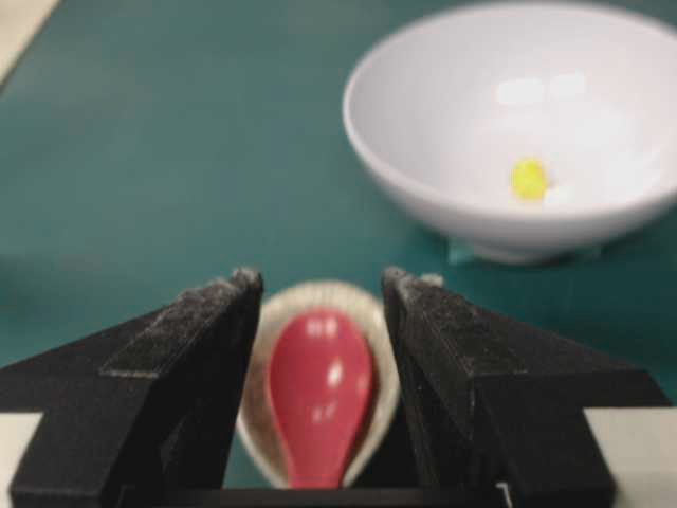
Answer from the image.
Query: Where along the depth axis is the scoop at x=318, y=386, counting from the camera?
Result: 24.7 centimeters.
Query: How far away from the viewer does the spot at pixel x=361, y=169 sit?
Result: 36.9 centimeters.
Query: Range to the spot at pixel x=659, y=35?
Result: 30.7 centimeters.
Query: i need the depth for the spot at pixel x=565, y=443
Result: 7.9 centimeters.
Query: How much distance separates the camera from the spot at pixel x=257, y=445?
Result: 23.9 centimeters.
